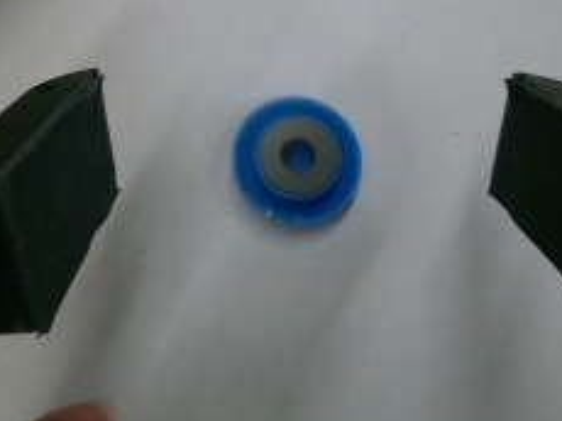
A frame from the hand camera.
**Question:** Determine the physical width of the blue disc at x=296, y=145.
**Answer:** 2.9 cm.

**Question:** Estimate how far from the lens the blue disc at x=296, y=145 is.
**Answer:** 12.3 cm.

